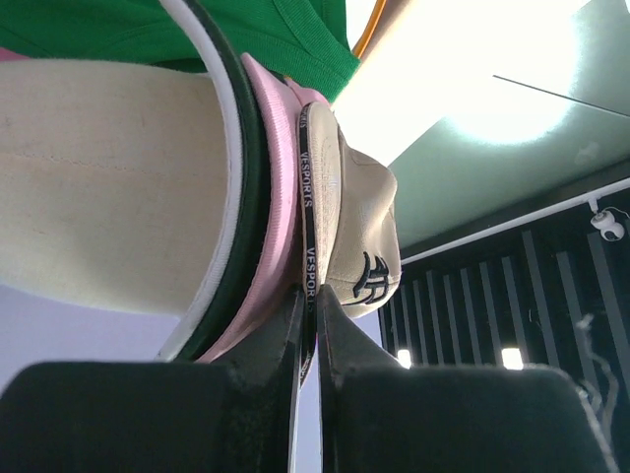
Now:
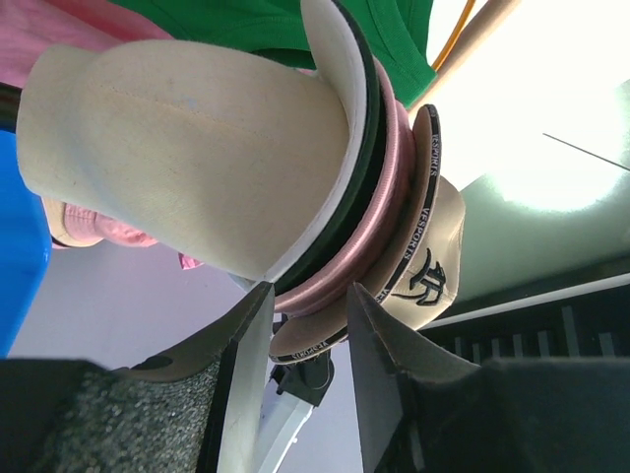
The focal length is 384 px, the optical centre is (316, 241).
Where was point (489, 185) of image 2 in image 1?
[443, 130]
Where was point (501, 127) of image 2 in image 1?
[447, 76]
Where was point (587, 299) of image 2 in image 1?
[545, 221]
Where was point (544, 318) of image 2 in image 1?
[507, 243]
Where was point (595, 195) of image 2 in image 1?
[546, 128]
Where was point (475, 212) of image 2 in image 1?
[432, 156]
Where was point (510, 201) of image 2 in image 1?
[465, 142]
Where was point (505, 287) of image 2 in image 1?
[468, 219]
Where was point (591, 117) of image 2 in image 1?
[537, 54]
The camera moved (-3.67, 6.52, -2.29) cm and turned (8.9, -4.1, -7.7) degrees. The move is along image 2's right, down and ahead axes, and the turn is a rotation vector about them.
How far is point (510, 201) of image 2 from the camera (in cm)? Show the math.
In image 1: (465, 142)
Lens distortion: small
With the camera's turn undone = (465, 142) rotated by (-8.9, 4.1, 7.7) degrees = (502, 224)
Shift in y = 224 - 201 = 23 px
Pixels from centre = 224 - 241 = -17 px
Depth = (focal length · move down - pixels from centre · move ahead) / shift = (384 · 6.52 - (-17) · (-2.29)) / 23 = (2503.68 - 38.93) / 23 = 2464.75 / 23 = 107.2 cm
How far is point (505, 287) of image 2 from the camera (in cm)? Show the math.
In image 1: (468, 219)
Lens distortion: small
With the camera's turn undone = (468, 219) rotated by (-8.9, 4.1, 7.7) degrees = (500, 302)
Shift in y = 302 - 287 = 15 px
Pixels from centre = 302 - 241 = 61 px
Depth = (focal length · move down - pixels from centre · move ahead) / shift = (384 · 6.52 - 61 · (-2.29)) / 15 = (2503.68 - (-139.69)) / 15 = 2643.37 / 15 = 176.2 cm
